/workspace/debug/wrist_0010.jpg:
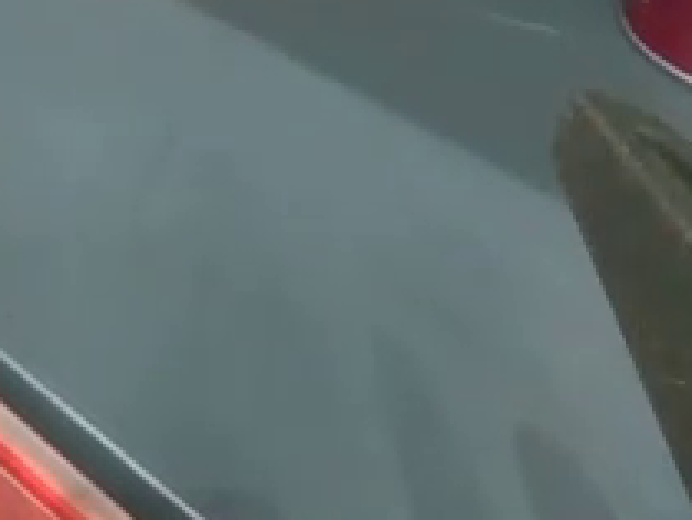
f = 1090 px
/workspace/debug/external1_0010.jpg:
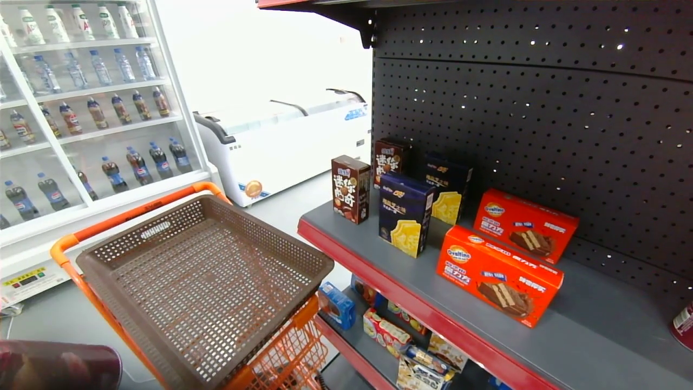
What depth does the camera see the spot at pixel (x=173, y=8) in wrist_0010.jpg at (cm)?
About 29.7cm
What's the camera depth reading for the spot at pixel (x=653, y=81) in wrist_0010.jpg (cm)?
About 31.2cm
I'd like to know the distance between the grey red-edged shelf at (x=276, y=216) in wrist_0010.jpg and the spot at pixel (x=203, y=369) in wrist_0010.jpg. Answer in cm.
About 4.6cm
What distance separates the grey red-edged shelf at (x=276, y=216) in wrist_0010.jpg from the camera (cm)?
About 25.3cm
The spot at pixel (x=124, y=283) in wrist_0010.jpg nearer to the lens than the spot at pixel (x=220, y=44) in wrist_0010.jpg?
Yes
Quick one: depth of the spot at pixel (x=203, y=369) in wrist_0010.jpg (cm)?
About 22.3cm
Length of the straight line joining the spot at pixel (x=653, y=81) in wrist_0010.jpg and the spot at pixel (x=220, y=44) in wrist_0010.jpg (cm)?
About 11.5cm
